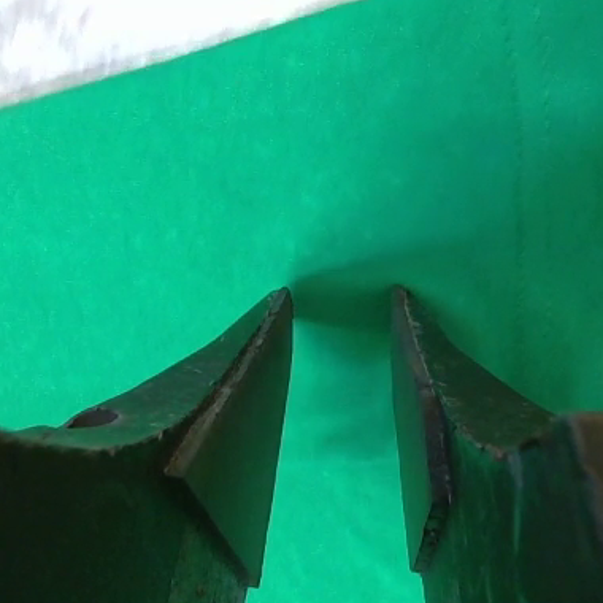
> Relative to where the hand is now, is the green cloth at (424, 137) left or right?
Right, that's it.
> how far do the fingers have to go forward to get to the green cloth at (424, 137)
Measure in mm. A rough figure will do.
Approx. 23 millimetres.
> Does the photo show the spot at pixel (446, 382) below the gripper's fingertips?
Yes.
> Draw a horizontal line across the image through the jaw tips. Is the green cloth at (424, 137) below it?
No.
